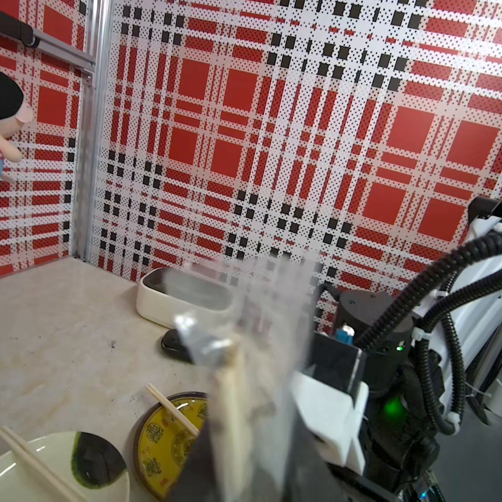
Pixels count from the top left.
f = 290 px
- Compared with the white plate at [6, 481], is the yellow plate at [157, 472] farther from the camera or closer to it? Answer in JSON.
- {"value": "closer"}
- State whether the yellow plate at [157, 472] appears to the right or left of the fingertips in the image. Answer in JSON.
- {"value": "left"}
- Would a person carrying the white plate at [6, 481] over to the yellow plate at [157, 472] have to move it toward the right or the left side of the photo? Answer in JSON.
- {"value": "right"}
